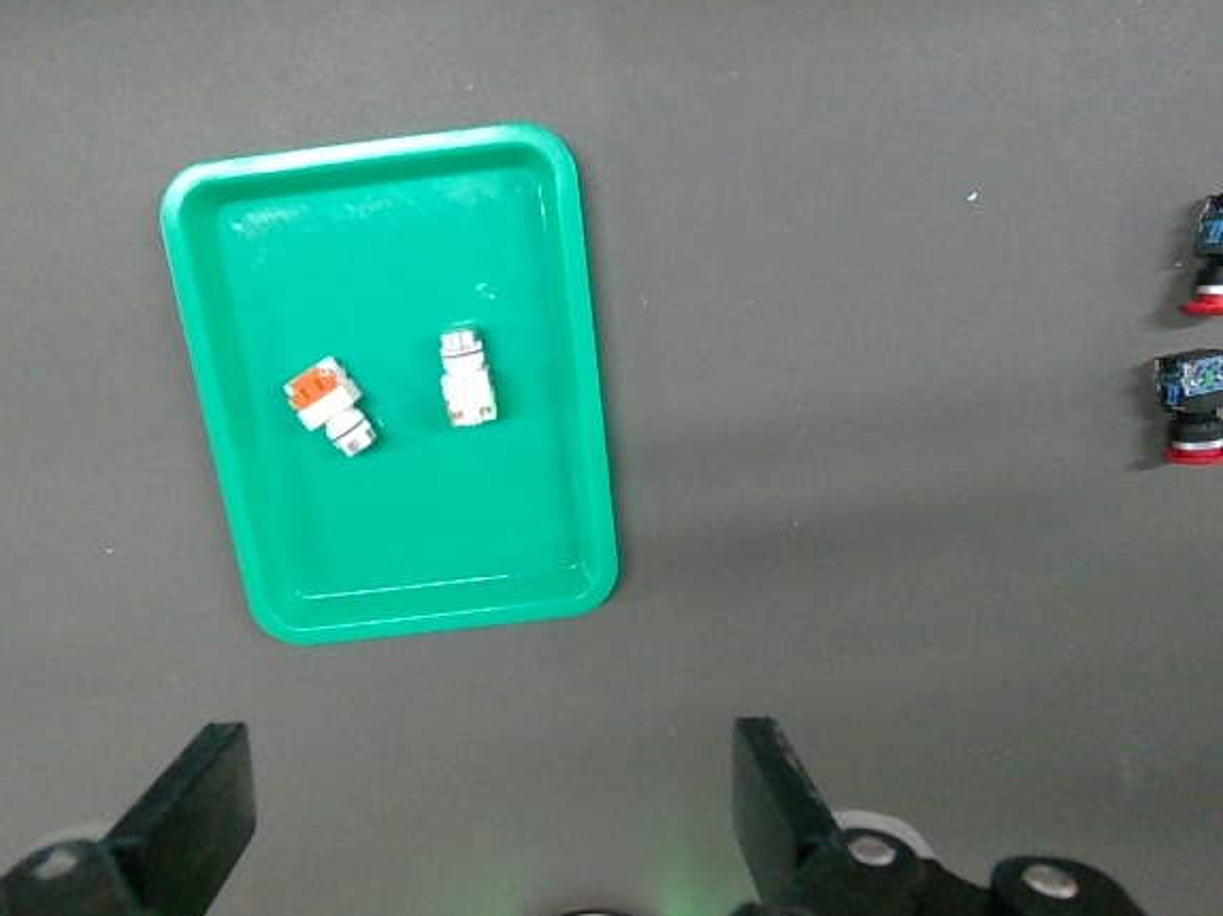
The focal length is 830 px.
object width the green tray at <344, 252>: 26.1 cm
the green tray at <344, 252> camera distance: 54.8 cm
